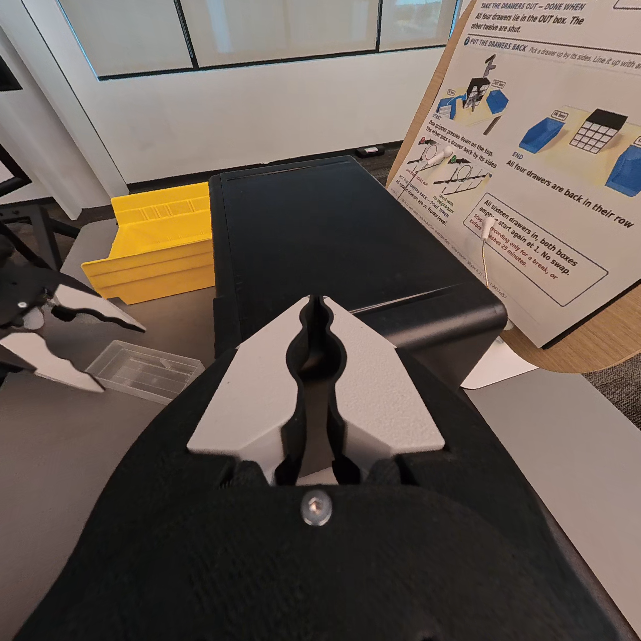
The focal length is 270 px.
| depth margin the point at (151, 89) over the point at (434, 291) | 191.7 cm. |
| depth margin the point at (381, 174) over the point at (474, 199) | 221.4 cm. |
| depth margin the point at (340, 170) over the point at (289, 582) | 23.8 cm. |
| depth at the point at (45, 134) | 194.6 cm. |
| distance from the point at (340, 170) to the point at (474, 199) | 13.9 cm. |
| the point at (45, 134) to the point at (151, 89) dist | 82.1 cm. |
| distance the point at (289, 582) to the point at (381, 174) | 286.7 cm. |
